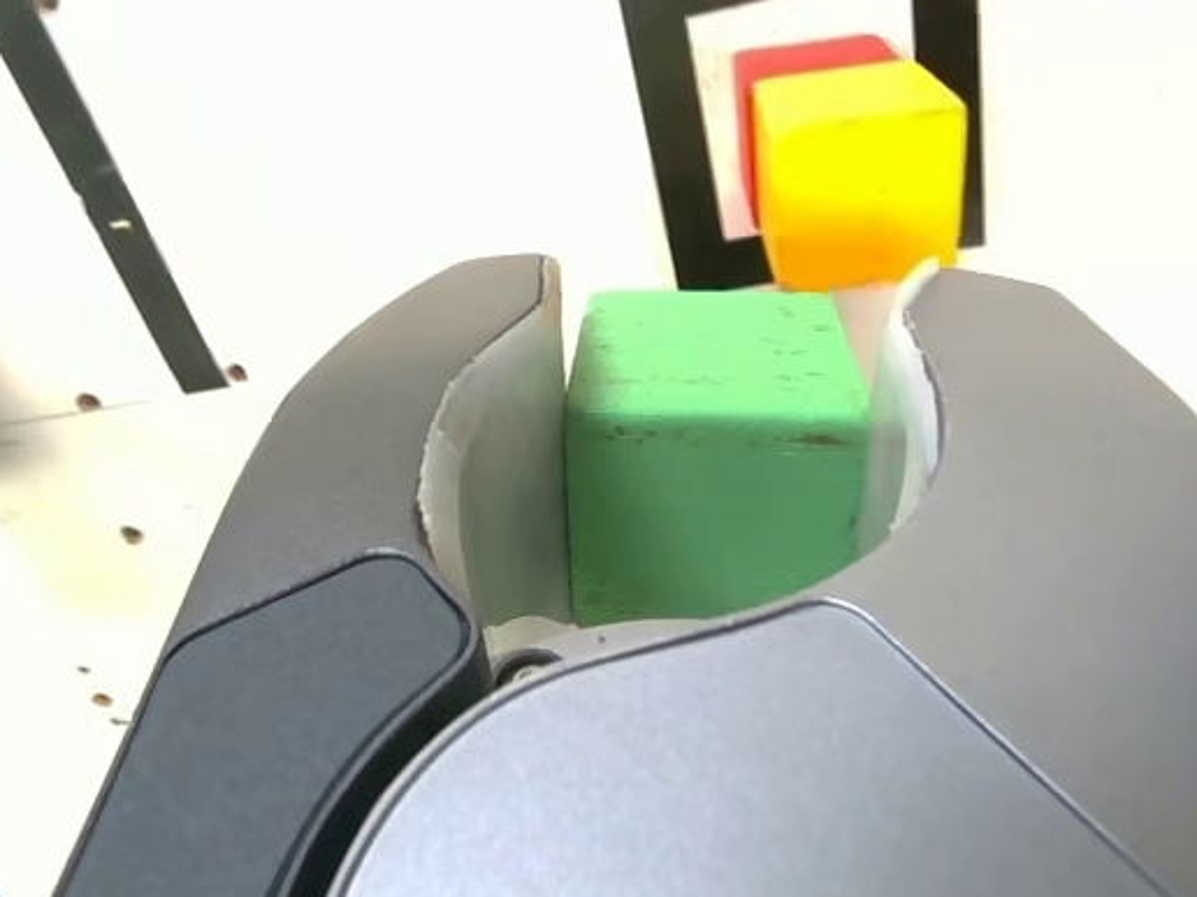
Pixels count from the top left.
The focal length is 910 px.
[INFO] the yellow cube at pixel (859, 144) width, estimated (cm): 4.3
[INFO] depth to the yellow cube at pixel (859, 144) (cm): 19.2
